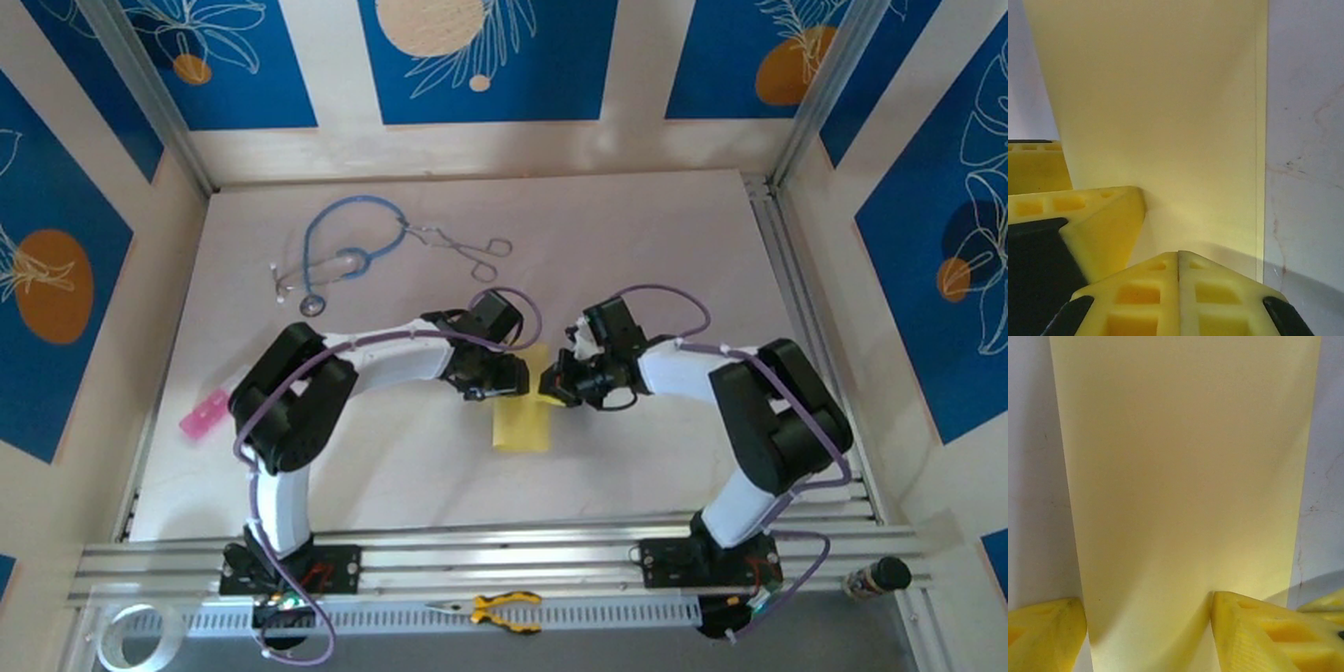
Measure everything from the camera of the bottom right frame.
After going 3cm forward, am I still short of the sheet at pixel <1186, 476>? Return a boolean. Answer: false
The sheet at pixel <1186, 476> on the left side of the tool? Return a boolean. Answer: false
